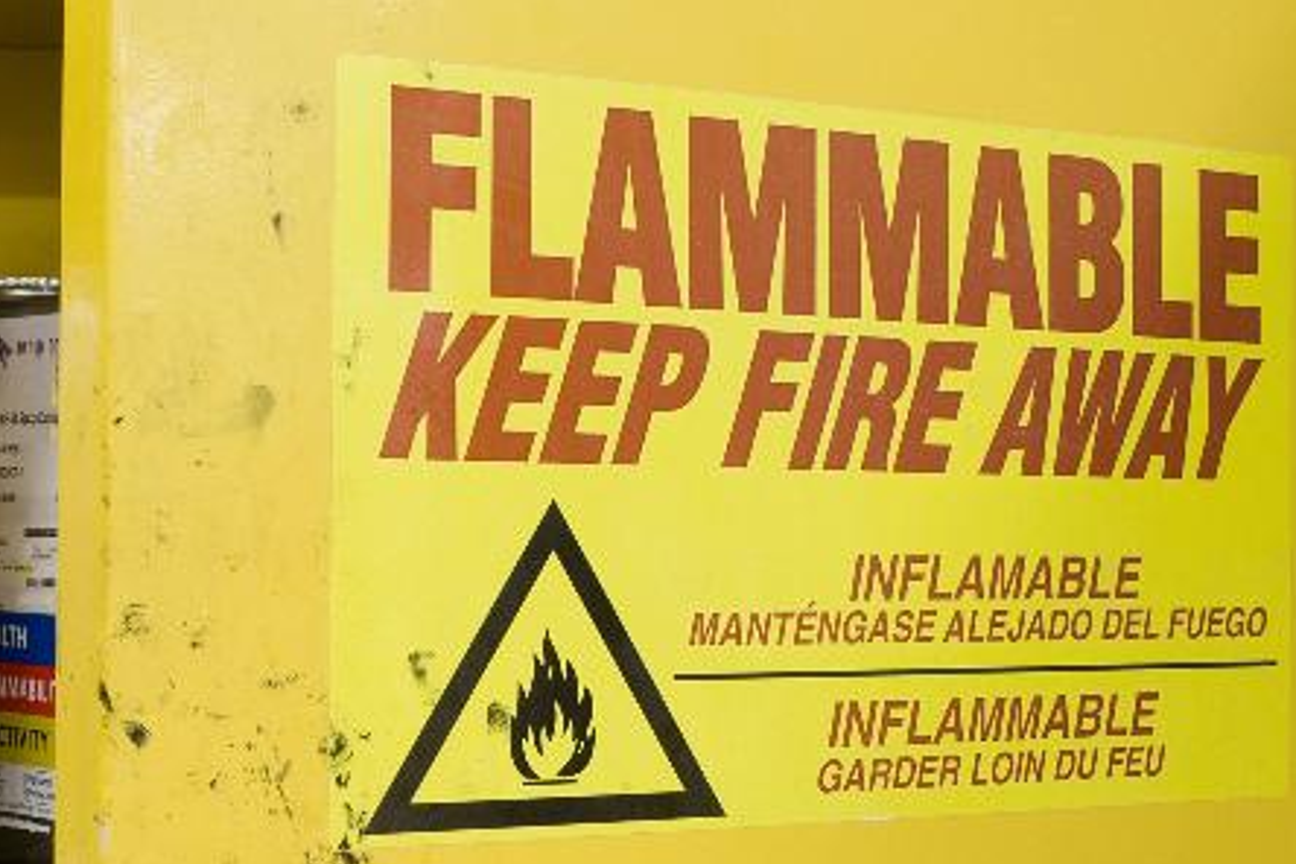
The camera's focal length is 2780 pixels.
the yellow warning sticker at x=795, y=462 width (real) (millimeters):
319
the yellow warning sticker at x=795, y=462 depth (from camera) (millimeters):
935
